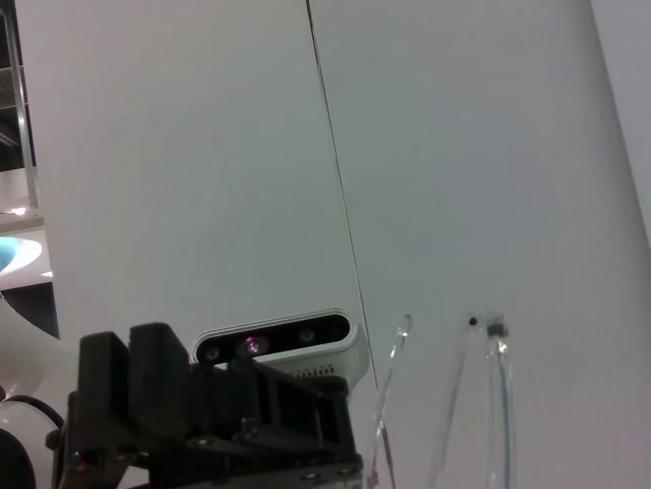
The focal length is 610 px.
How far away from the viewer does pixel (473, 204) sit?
It's 77.9 cm away.
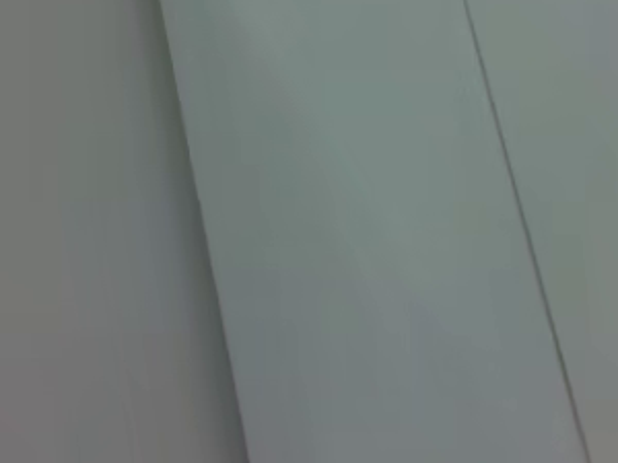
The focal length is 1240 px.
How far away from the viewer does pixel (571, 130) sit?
It's 65.6 cm away.
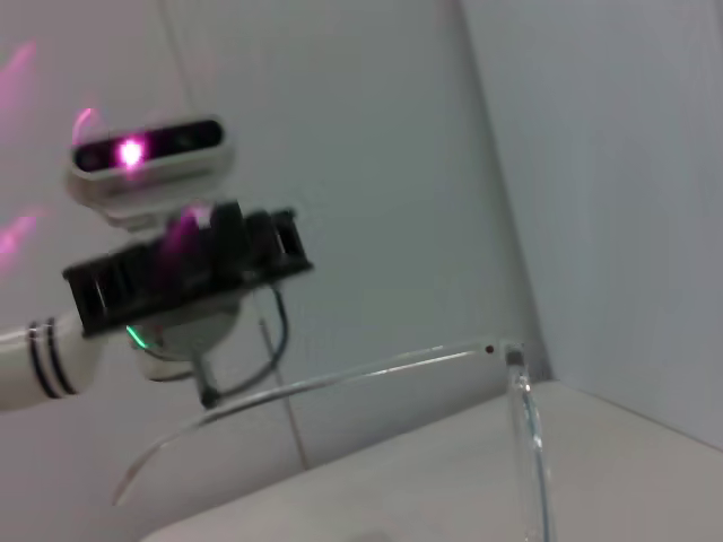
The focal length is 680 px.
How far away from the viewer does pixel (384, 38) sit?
It's 85.6 cm away.
